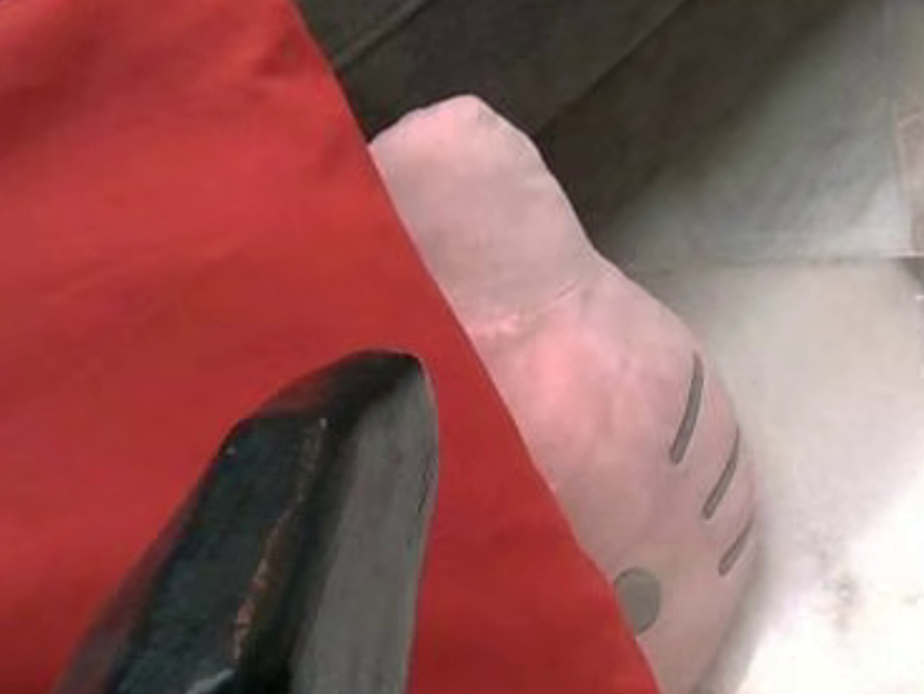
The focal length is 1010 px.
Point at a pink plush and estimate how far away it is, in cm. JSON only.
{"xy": [599, 367], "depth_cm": 49.0}
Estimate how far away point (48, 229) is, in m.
0.296
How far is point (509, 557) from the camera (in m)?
0.342
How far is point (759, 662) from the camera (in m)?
0.605
